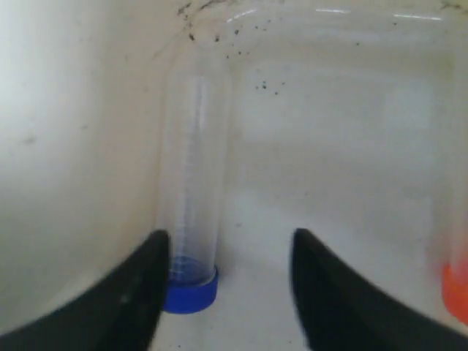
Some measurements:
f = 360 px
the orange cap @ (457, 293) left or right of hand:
right
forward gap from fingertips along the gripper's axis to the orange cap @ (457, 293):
0.4 inches
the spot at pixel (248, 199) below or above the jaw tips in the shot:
above
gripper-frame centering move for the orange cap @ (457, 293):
right by 3.4 inches, then down by 1.0 inches
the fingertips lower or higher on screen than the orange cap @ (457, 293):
higher
